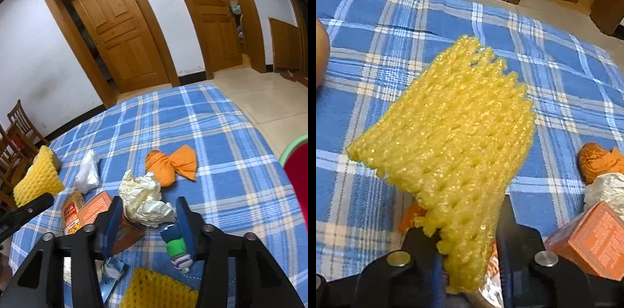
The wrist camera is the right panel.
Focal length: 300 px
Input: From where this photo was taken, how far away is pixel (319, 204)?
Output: 6.1 in.
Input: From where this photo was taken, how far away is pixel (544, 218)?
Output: 8.0 in.
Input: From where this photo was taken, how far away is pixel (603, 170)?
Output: 8.8 in.
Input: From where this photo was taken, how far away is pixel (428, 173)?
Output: 3.5 in.
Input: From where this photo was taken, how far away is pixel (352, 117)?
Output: 7.7 in.
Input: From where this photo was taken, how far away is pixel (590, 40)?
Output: 72.8 in.
